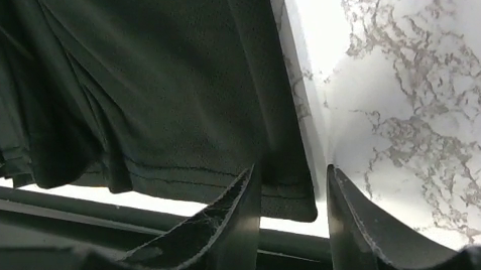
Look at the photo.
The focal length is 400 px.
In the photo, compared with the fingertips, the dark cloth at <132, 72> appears higher.
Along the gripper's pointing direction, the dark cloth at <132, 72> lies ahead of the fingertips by 4 centimeters.
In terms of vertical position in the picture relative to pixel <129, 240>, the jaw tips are further up.
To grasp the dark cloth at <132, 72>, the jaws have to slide left.
